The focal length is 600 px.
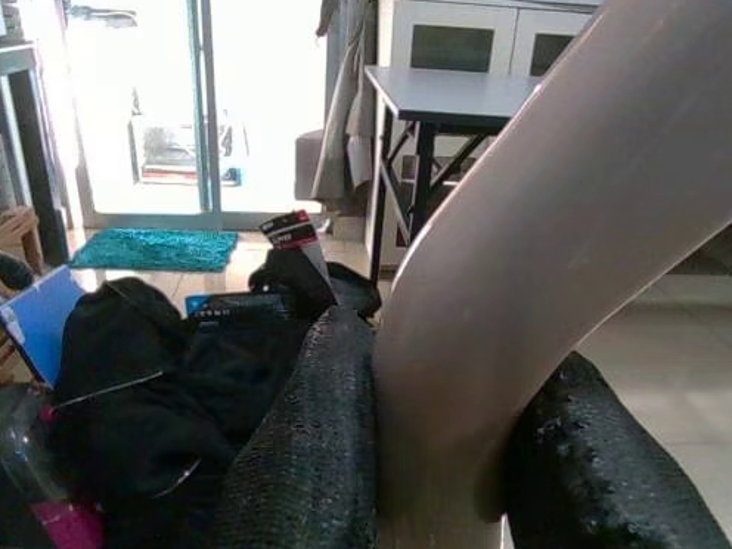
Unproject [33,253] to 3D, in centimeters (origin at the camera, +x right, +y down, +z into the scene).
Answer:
(-57.6, -3.6, 105.4)

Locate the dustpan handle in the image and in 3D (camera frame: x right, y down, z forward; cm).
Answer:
(570, 225), at (2.0, -0.5, 5.9)

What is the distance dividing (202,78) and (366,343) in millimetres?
1943

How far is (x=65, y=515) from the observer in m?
0.810

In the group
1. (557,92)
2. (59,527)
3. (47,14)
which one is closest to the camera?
(557,92)

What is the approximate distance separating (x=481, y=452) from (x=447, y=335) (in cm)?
1.6

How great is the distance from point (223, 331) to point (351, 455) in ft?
3.309

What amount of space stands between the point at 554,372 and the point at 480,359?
12mm

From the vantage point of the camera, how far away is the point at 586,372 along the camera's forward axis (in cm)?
7.2

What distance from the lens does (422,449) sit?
71mm

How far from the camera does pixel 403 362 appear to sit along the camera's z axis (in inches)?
2.72

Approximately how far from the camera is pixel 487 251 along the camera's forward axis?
0.061 meters

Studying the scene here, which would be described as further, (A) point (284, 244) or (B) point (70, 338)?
(A) point (284, 244)

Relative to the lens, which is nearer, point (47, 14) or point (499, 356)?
point (499, 356)

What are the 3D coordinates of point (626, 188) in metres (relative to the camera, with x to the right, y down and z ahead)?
(0.025, -0.008, 0.057)

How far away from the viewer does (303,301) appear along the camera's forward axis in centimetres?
116.0

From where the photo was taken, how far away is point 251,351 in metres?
0.999

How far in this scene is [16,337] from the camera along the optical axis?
0.843 m
